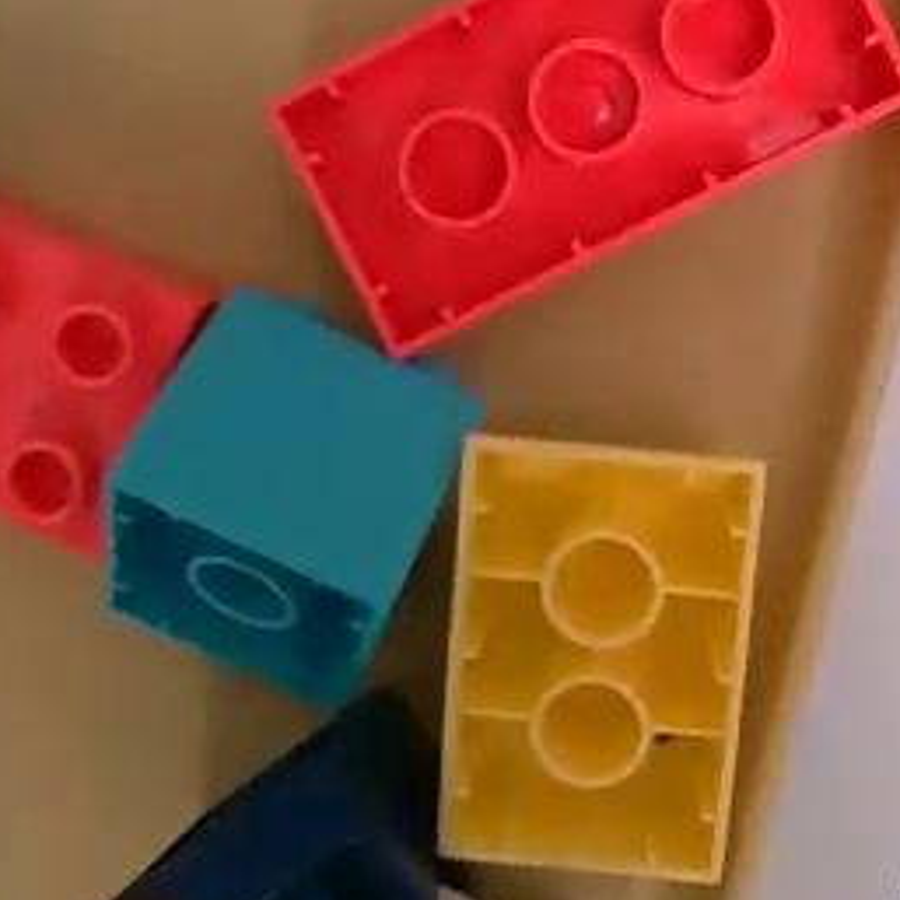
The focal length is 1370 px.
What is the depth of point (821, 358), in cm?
16.6
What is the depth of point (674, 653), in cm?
15.2
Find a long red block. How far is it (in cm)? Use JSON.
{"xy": [597, 89], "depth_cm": 15.2}
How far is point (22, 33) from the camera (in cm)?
16.5
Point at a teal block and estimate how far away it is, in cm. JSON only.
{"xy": [292, 499], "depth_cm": 14.3}
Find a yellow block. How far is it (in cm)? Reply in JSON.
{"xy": [593, 660], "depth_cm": 15.2}
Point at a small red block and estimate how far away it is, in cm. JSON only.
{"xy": [33, 365], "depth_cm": 15.0}
